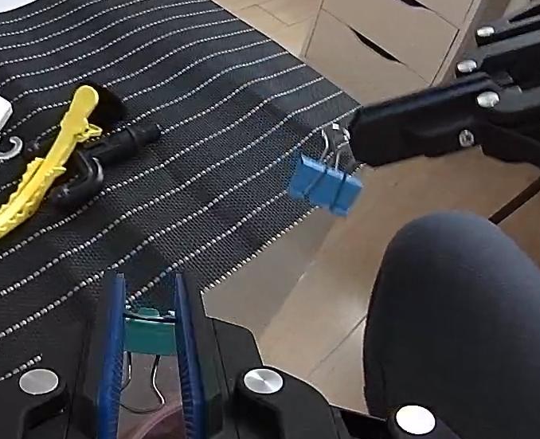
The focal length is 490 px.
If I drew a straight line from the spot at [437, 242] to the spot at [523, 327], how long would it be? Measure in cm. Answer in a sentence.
In the real scene, the spot at [437, 242] and the spot at [523, 327] are separated by 9.4cm, point to point.

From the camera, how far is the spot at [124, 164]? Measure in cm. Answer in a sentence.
From where the picture was taken, the spot at [124, 164] is about 28.5cm away.

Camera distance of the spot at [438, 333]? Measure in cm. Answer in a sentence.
The spot at [438, 333] is at a depth of 32.9cm.

